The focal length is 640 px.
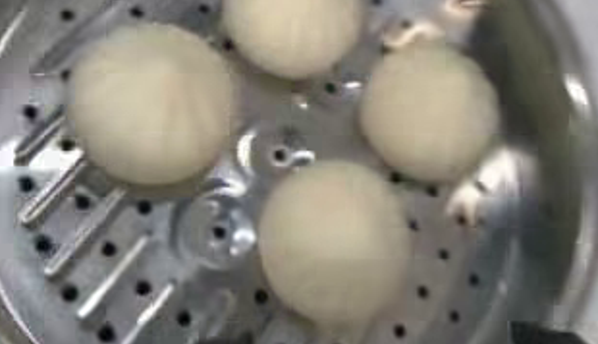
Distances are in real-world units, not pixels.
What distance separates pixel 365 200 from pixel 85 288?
127mm

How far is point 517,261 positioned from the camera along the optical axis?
322 millimetres

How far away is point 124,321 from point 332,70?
0.556 ft

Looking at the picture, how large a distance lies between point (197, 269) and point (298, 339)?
2.27 inches

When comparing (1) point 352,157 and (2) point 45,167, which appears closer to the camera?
(2) point 45,167

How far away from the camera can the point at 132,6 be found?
1.113ft

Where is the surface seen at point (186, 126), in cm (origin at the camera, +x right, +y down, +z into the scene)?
(-4.8, -1.9, 28.3)

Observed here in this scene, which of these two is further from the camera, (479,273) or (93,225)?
(479,273)

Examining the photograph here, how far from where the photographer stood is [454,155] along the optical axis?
1.061 ft

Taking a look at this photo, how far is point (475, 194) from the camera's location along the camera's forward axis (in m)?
0.345

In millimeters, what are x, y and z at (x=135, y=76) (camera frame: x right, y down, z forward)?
(-68, -40, 277)

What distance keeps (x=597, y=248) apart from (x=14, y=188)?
0.260 m

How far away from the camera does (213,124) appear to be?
0.291m

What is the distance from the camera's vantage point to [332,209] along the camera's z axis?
26.9 cm

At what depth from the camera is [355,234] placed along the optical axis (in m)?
0.267

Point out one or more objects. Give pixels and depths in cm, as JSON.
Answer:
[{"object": "steamer", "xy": [124, 261], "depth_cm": 29.1}, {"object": "baozi", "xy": [336, 240], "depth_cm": 26.6}]

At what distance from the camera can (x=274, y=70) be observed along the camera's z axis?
1.074 feet
